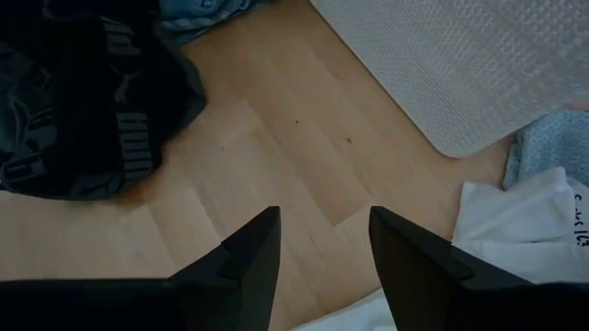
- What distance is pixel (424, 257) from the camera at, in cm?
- 6.8cm
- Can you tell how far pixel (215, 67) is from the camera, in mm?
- 314mm
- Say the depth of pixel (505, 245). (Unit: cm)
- 21.3cm
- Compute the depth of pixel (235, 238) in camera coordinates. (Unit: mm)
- 78mm
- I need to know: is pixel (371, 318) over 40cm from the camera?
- no
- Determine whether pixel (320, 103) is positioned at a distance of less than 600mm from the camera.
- yes
